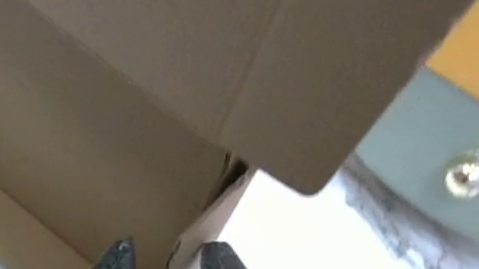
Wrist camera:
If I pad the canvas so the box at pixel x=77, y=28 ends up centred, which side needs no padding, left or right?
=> right
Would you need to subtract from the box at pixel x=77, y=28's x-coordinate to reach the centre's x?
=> no
